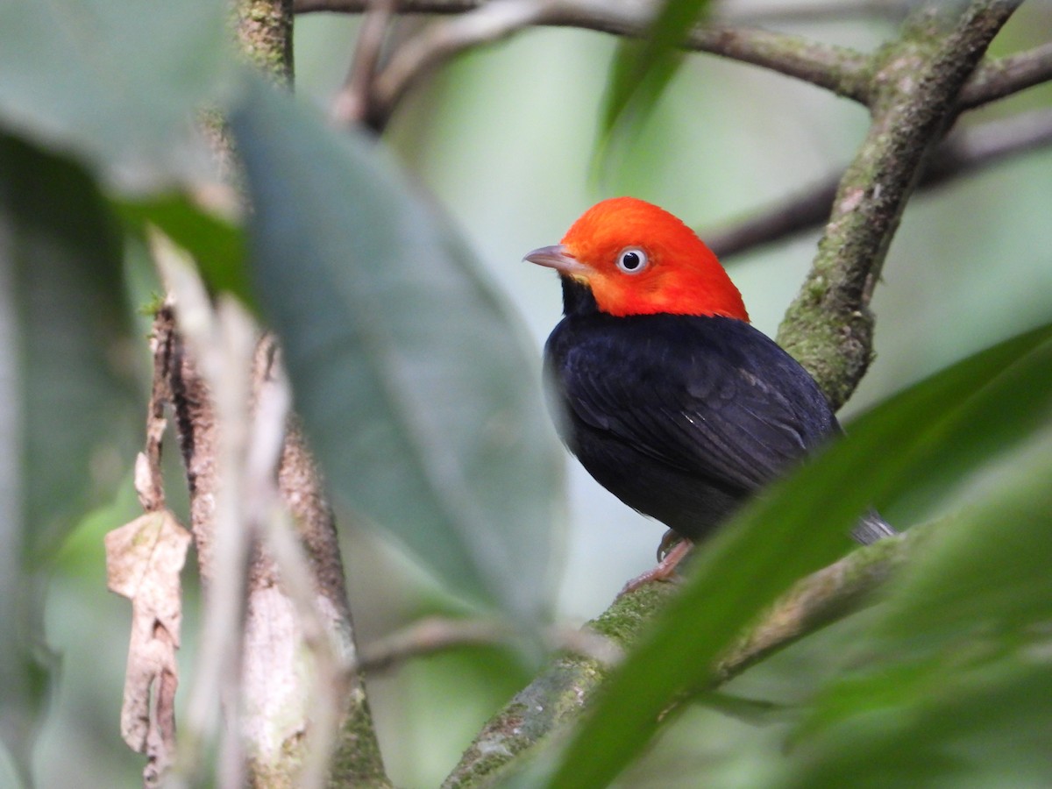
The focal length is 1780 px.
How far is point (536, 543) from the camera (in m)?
0.285
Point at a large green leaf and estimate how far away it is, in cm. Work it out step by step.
Location: (400, 356)
Edges: (257, 86), (535, 612)
Size in the image = sqrt((535 - 257)**2 + (612 - 86)**2) = 595 px
True size ~ 9.8 cm
Depth = focal length * true size / size in the image = 1780 * 9.8 / 595 = 29.3 cm
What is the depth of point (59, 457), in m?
0.301
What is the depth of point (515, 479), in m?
0.288
